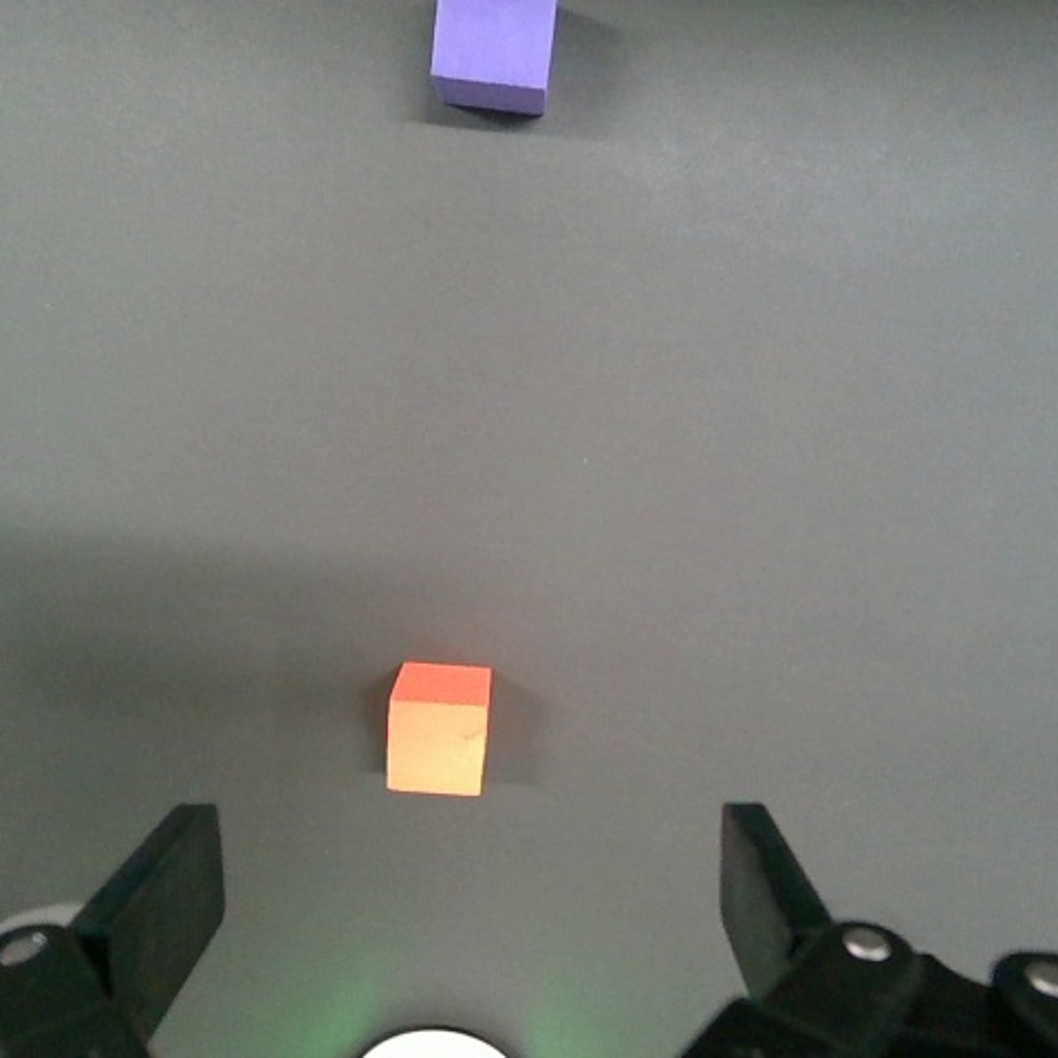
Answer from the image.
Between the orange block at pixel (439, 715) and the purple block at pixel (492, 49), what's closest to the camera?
The purple block

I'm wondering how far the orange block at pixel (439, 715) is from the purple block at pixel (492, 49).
0.376 metres

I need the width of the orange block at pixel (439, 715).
0.062 metres

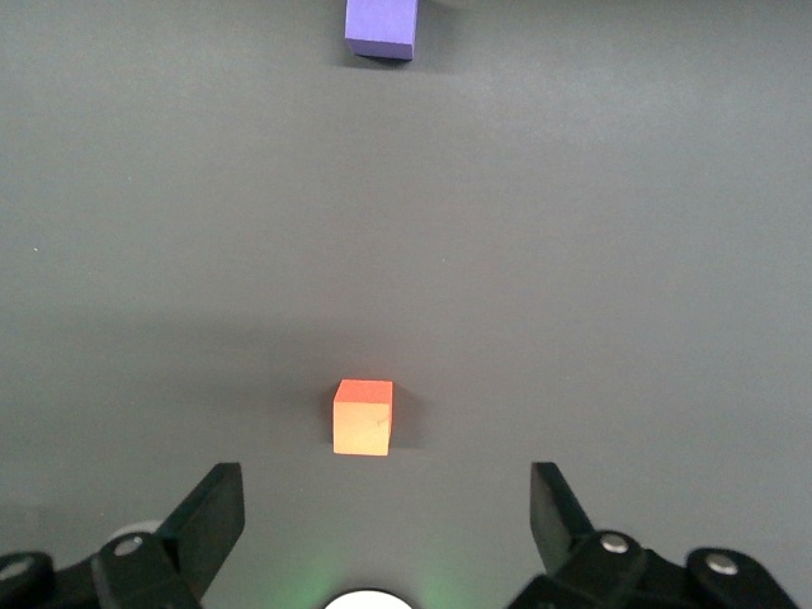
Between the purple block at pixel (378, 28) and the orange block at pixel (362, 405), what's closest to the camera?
The purple block

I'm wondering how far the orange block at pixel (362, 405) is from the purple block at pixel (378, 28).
0.366 metres

